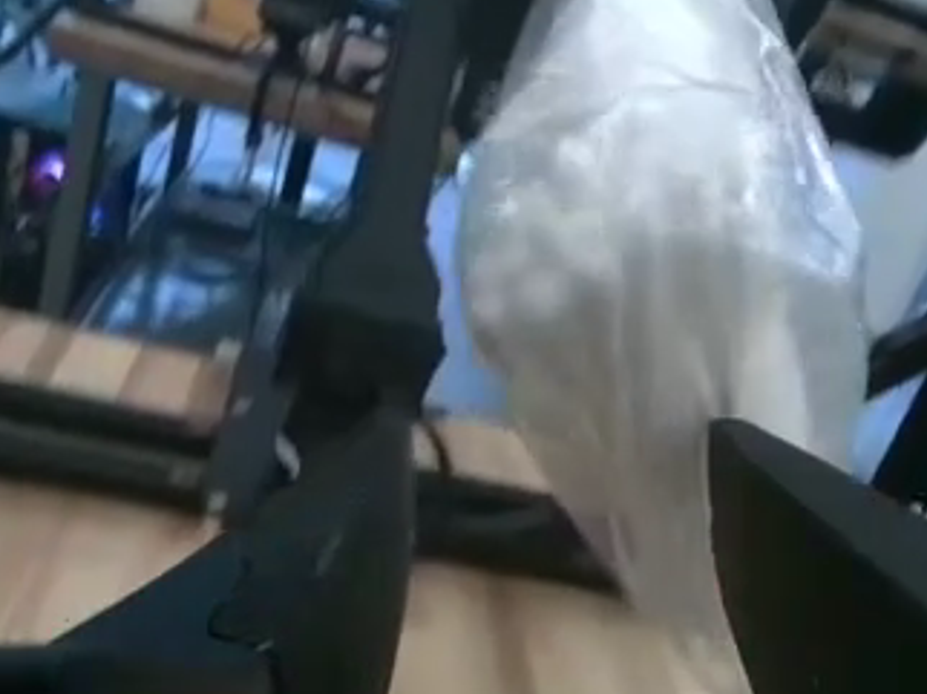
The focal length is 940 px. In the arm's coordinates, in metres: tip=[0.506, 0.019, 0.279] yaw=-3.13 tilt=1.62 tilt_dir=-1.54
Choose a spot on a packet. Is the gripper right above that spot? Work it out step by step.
Packet: at (657, 289)
Going straight down, the gripper lands: below the picture
Error right in the picture: about 0.006 m
Error up in the picture: about 0.017 m
Picture right, in the arm's axes = (cos(yaw), sin(yaw)) = (cos(-3.13), sin(-3.13)) = (-1.000, -0.012)
Picture up, in the arm's axes = (-sin(yaw), cos(yaw)) = (0.012, -1.000)
Move = error right * picture right + error up * picture up = 0.006 * (-1.000, -0.012) + 0.017 * (0.012, -1.000) = (-0.006, -0.017) m
Goal = tip + move = (0.506, 0.019) + (-0.006, -0.017) = (0.500, 0.002) m
Length of the move = sqrt((-0.006)^2 + (-0.017)^2) = 0.018 m
Lined up (within 0.02 m)? 0.018 < 0.02, so yes
